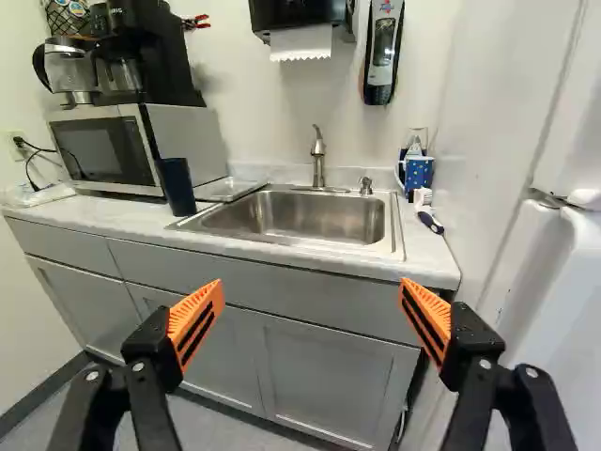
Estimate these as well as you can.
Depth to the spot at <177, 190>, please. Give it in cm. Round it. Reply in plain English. The spot at <177, 190> sits about 64 centimeters away.
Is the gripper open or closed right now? The gripper is open, with its two orange fingers spread wide apart.
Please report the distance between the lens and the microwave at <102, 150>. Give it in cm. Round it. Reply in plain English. 76 centimeters, roughly.
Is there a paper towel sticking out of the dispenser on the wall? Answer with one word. Yes
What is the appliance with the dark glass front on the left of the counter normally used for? It is a microwave, which is normally used for heating food and drinks.
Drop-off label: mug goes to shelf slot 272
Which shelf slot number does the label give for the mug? The label says the mug goes to shelf slot 272.
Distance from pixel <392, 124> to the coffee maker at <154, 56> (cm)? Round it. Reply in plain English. Just about 86 centimeters.
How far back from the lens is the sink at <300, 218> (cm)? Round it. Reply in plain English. I'd estimate 93 centimeters.
